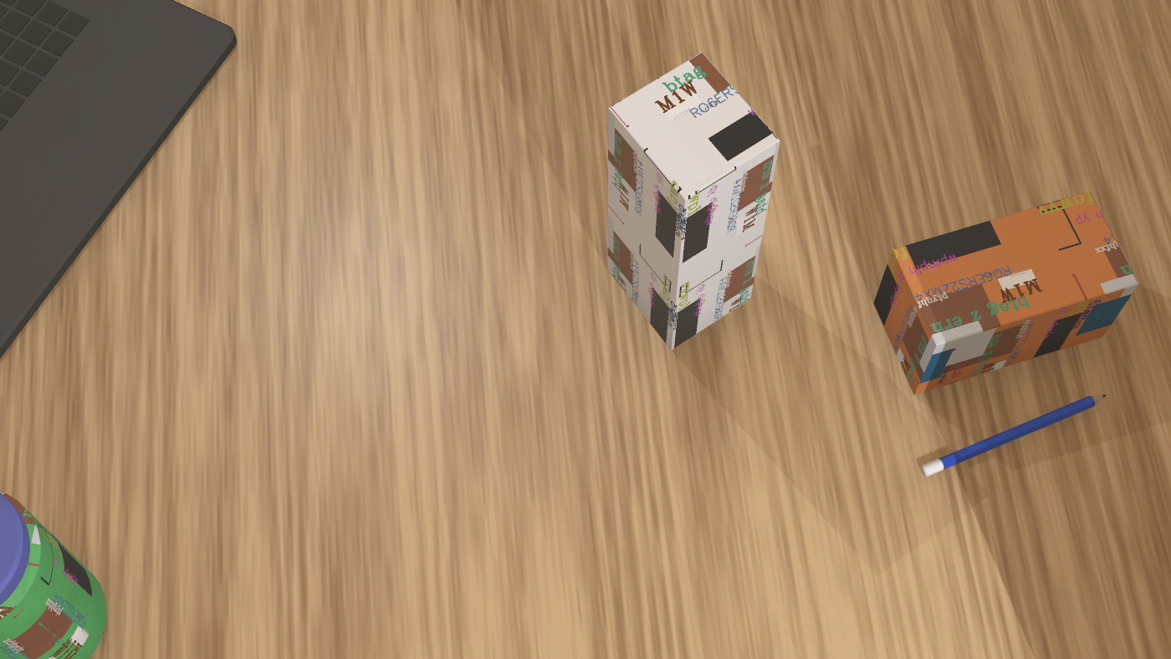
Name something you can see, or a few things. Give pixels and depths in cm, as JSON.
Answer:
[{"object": "pencil", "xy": [1009, 435], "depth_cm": 99.8}]

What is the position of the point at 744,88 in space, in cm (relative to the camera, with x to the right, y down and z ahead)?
(11.2, -16.9, 111.8)

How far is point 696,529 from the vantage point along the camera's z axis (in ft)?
3.220

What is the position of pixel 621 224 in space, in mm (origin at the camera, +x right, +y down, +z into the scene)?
(22, -64, 977)

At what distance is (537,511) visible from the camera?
3.240 ft

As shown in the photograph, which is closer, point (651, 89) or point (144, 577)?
point (651, 89)

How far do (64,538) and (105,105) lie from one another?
0.308m

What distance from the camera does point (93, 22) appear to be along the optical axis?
1133 mm

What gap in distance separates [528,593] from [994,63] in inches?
19.67

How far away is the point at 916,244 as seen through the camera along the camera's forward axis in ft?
3.203

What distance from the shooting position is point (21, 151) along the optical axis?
1.088 meters

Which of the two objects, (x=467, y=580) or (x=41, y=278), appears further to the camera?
(x=41, y=278)

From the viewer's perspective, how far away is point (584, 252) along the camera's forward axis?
3.491ft

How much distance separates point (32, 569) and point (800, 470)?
1.493ft

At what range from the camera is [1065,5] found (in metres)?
1.144

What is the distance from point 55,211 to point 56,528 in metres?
0.220

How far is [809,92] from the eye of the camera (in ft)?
3.660

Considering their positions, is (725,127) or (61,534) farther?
(61,534)
